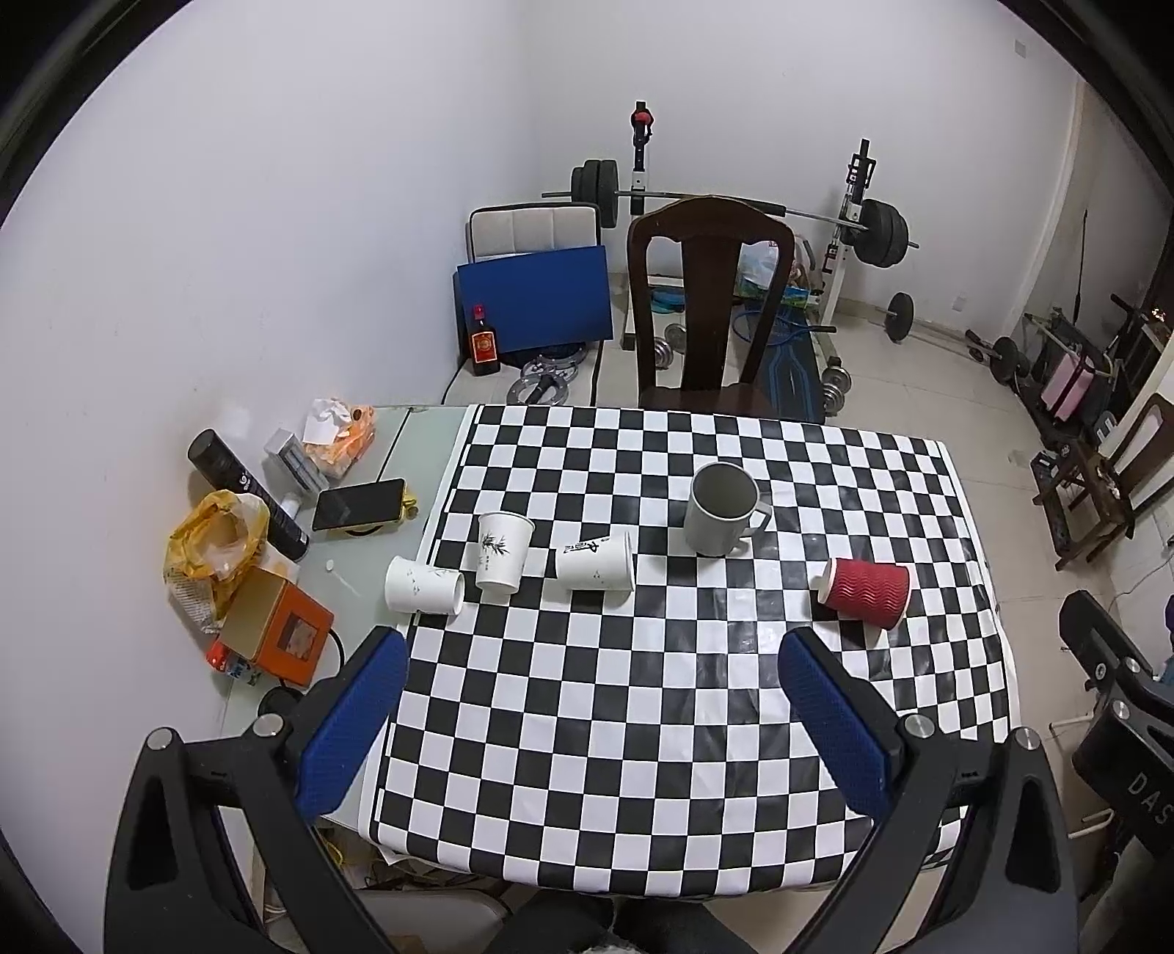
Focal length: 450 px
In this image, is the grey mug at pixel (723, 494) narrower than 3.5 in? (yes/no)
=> no
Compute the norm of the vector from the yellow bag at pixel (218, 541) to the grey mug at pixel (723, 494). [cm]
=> About 65.7 cm.
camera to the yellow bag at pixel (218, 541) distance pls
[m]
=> About 0.419 m from the camera.
